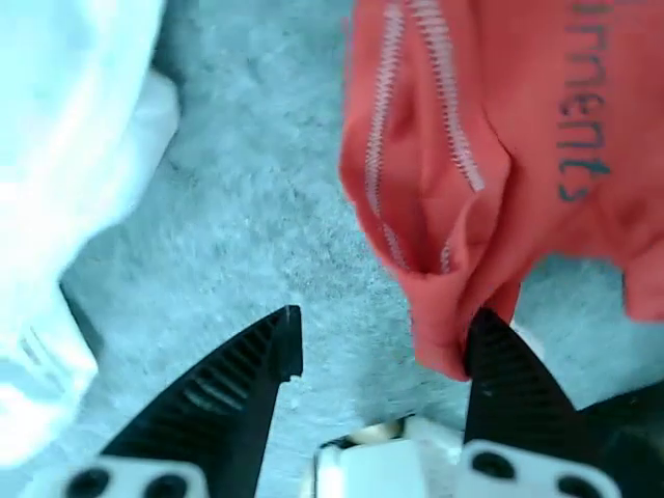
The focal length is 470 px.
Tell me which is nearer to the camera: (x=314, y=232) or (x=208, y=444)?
(x=208, y=444)

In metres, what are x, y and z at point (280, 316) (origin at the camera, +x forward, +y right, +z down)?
(0.127, -0.011, 0.020)

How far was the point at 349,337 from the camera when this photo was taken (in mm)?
236

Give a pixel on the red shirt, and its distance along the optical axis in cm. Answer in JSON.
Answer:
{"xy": [467, 156], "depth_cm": 13.6}

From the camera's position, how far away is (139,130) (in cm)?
15.9

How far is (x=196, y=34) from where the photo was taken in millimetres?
171

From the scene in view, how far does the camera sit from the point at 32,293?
0.180m

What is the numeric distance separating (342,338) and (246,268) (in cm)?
6.1

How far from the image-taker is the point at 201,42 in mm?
172

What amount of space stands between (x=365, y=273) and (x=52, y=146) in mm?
134

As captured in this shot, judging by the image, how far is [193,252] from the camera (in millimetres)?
214

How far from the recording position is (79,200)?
0.158 metres

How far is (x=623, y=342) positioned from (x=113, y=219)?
0.243 meters

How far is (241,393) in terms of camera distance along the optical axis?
0.318 ft

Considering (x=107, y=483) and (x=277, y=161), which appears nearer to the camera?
(x=107, y=483)

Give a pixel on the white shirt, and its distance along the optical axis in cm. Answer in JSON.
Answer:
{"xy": [62, 176], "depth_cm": 15.2}

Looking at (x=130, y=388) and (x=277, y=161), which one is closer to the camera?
(x=277, y=161)

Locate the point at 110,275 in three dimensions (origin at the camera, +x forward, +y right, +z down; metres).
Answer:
(0.218, -0.096, 0.015)

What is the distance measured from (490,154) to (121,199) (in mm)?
120
